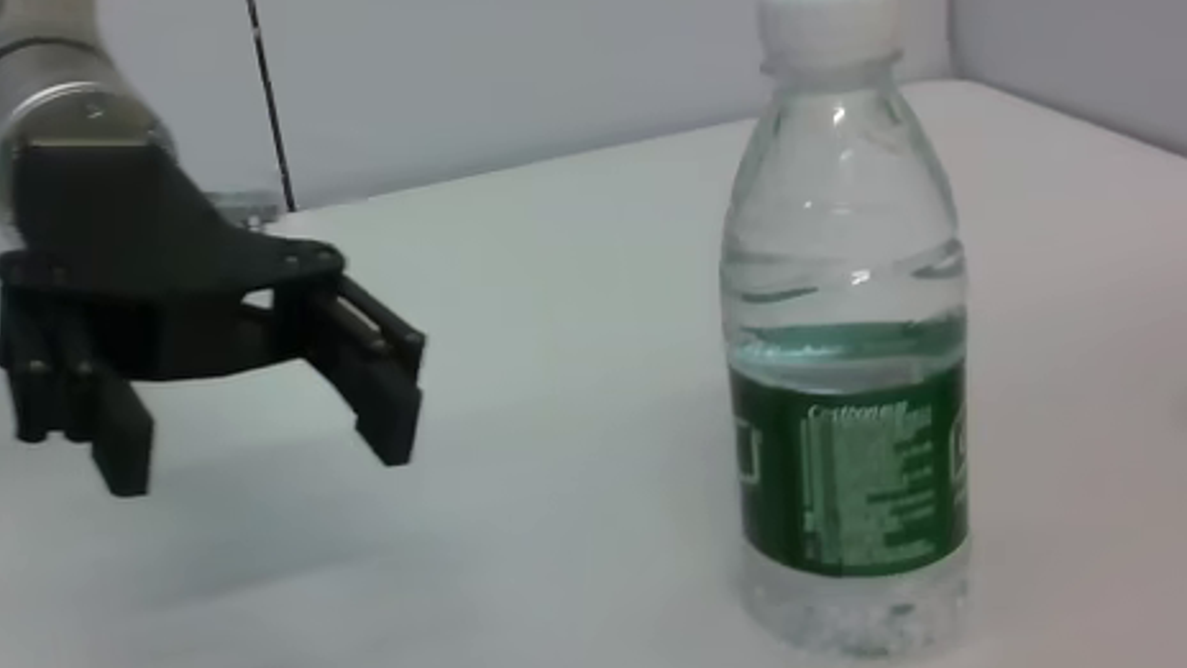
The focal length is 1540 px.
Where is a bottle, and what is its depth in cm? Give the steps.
Pixel: (842, 257)
Edges: (725, 317), (965, 315)
Span in pixels = √((965 − 725)² + (317 − 315)²) = 240 px
Actual span ≈ 5.7 cm
Depth = focal length × actual span ÷ span in pixels = 1540 × 5.7 ÷ 240 = 36.6 cm
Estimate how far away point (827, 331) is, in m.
0.380
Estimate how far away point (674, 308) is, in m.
0.664
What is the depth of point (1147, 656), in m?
0.403
